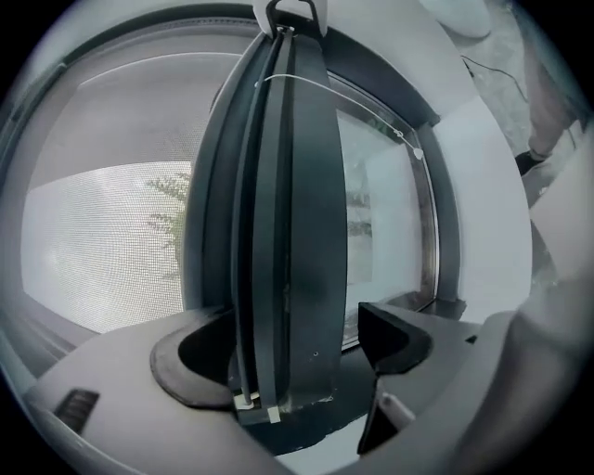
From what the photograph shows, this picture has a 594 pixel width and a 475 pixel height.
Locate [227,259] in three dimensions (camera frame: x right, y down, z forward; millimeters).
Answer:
(-49, 15, 90)

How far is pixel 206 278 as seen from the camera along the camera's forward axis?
0.085 meters

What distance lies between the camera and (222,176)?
9.1cm

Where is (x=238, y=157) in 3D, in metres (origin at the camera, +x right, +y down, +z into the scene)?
(-0.047, -0.061, 0.093)

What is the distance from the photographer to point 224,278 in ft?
0.292

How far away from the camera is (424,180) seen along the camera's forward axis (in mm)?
444

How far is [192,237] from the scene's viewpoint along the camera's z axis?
3.12 inches

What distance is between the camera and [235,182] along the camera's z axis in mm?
92

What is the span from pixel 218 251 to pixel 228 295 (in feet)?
0.104

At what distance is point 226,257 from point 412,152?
77.9cm

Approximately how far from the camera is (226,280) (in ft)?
0.293

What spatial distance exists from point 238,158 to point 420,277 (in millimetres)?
644

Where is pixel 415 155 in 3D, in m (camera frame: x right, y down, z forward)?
(0.510, -0.365, 0.462)

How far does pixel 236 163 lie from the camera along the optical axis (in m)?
0.092

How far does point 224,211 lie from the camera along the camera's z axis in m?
0.090
